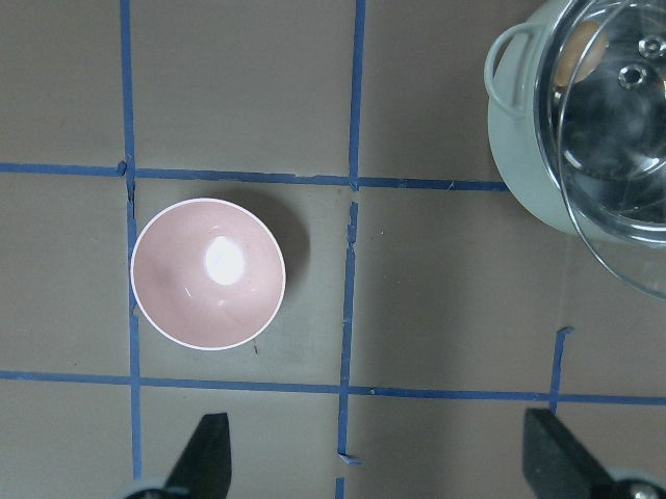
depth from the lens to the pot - 40.6 centimeters
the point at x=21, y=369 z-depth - 55.6 centimeters
